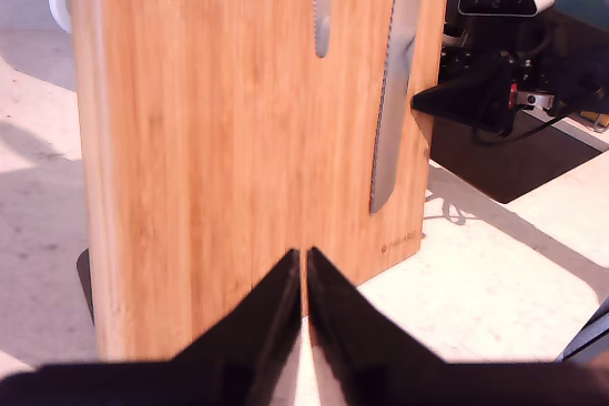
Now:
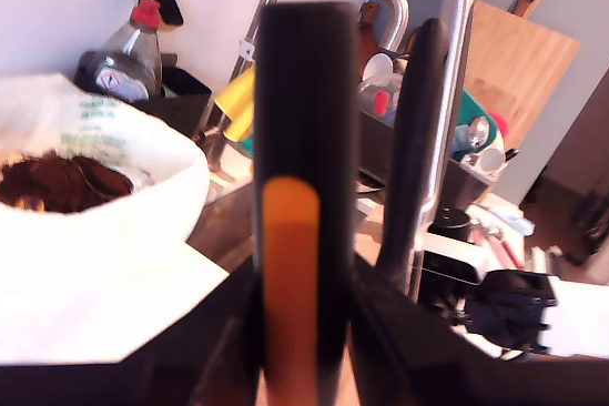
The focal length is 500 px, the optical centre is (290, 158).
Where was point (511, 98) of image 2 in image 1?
out of view
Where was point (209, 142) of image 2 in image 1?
hidden
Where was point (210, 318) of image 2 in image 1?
on the gripper
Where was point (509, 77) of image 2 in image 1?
out of view
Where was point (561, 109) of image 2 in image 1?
out of view
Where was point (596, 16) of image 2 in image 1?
out of view
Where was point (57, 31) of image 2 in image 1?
out of view
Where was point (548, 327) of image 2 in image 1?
out of view
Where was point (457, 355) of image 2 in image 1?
on the gripper
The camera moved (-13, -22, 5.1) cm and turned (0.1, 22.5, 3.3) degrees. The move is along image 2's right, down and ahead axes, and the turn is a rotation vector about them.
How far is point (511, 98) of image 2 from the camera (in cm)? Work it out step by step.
Match in image 1: out of view, so can't triangulate
Estimated depth ~ 120.1 cm
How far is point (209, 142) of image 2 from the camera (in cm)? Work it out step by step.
Match in image 1: hidden, so can't triangulate
Estimated depth ~ 80.7 cm
